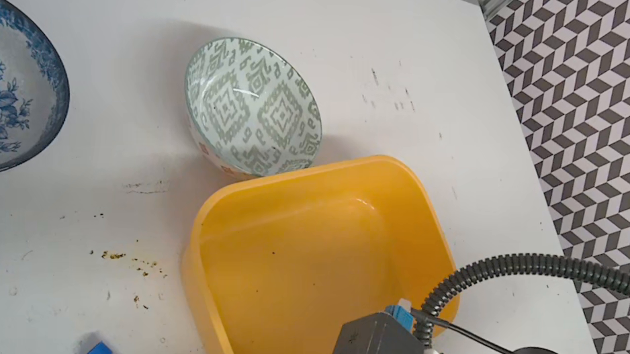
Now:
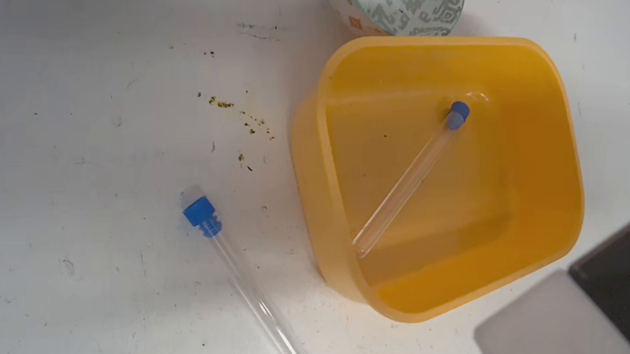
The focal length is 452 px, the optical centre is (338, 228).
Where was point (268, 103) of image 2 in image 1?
[159, 245]
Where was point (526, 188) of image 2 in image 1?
[410, 273]
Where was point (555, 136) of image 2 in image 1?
[423, 226]
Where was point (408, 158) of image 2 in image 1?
[298, 267]
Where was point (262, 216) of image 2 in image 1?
[161, 347]
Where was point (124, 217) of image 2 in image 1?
out of view
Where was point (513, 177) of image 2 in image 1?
[399, 265]
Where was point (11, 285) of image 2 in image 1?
out of view
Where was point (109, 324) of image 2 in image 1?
out of view
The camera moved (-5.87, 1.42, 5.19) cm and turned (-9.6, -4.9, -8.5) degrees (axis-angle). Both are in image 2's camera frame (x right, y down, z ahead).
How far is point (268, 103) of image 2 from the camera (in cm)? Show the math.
In image 1: (159, 245)
Lens distortion: small, but non-square pixels can throw off triangulation
Depth ≈ 30.9 cm
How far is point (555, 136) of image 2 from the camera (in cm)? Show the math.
In image 1: (423, 226)
Lens distortion: small
Corrected for the turn = (423, 226) rotated by (9.6, 4.9, 8.5) degrees = (470, 165)
Parallax in x = 470 - 555 = -85 px
Pixels from centre = 470 - 338 = 132 px
Depth = (focal length · move right - pixels from centre · move ahead) / parallax = (452 · (-5.87) - 132 · 5.19) / (-85) = (-2653.24 - 685.08) / (-85) = -3338.32 / (-85) = 39.3 cm
